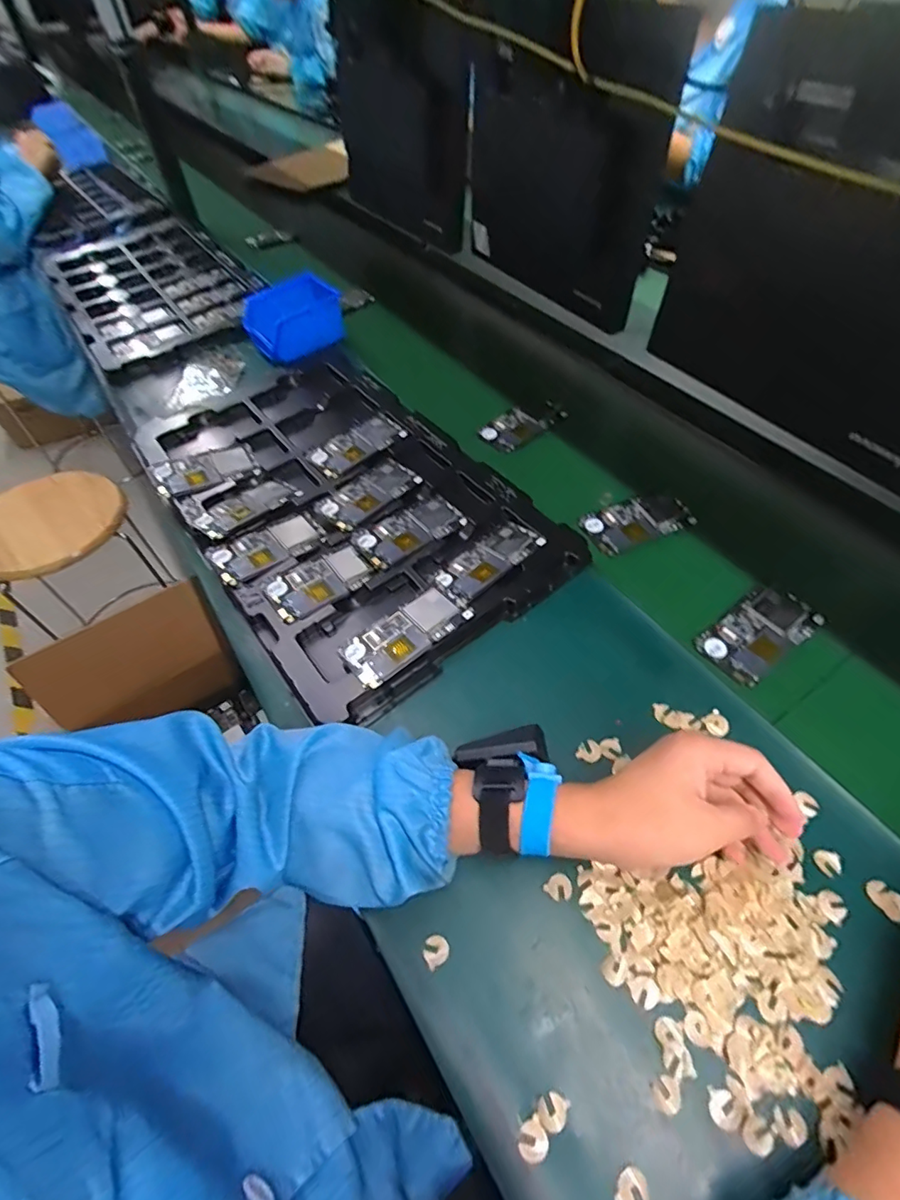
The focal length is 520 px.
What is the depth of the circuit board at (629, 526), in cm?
60.7
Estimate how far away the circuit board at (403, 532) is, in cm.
58.9
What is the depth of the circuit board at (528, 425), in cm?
72.8
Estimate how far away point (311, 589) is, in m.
0.548
